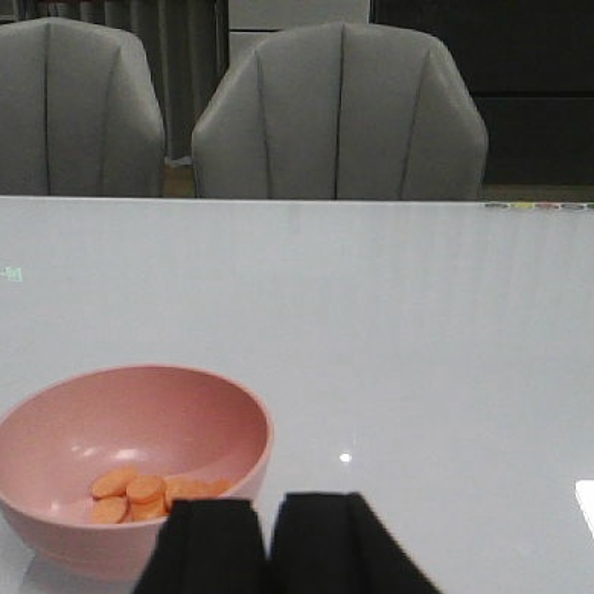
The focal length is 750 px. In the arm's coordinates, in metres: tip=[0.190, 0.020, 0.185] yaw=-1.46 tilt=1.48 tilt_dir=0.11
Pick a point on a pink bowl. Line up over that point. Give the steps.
Pink bowl: at (124, 450)
Where the gripper would land: (269, 553)
Error right in the image ≈ -0.084 m
Error up in the image ≈ 0.263 m
Image right, in the arm's axes = (cos(yaw), sin(yaw)) = (cos(-1.46), sin(-1.46)) = (0.111, -0.994)
Image up, in the arm's axes = (-sin(yaw), cos(yaw)) = (0.994, 0.111)
Move = error right × image right + error up × image up = -0.084 × (0.111, -0.994) + 0.263 × (0.994, 0.111) = (0.252, 0.113) m
Goal = tip + move = (0.190, 0.020) + (0.252, 0.113) = (0.442, 0.133) m
Distance to move = √(0.252² + 0.113²) = 0.276 m
Lined up before the move (within 0.02 m)? 0.276 ≥ 0.02, so no
